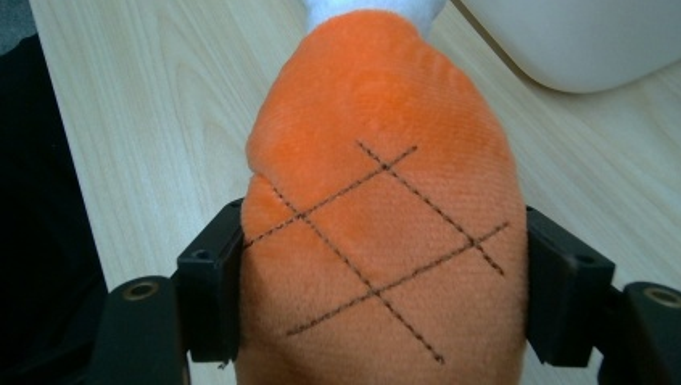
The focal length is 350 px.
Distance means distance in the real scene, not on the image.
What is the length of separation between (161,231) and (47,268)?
0.571ft

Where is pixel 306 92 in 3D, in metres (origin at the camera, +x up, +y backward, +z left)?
(0.022, -0.079, 0.008)

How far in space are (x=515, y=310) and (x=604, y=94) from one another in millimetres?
145

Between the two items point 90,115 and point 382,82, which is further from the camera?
point 90,115

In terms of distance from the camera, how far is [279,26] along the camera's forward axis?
0.193m

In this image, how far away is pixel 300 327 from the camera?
68 mm

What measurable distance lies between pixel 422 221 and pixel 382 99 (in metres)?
0.026

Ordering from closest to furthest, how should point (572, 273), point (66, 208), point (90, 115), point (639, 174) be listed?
point (572, 273), point (639, 174), point (90, 115), point (66, 208)

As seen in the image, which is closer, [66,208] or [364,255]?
[364,255]

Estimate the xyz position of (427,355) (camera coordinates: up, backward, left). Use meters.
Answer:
(-0.030, -0.065, -0.016)

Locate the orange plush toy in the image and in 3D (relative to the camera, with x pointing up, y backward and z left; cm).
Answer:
(379,232), at (-0.8, -6.9, -0.8)

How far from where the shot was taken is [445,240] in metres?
0.068

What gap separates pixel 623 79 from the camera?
0.499ft

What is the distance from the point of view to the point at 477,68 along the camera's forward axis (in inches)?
6.81

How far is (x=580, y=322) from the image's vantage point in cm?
6.7

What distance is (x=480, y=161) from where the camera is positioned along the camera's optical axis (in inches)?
2.85

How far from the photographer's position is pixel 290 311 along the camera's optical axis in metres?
0.069

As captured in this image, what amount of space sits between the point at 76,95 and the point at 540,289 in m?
0.232
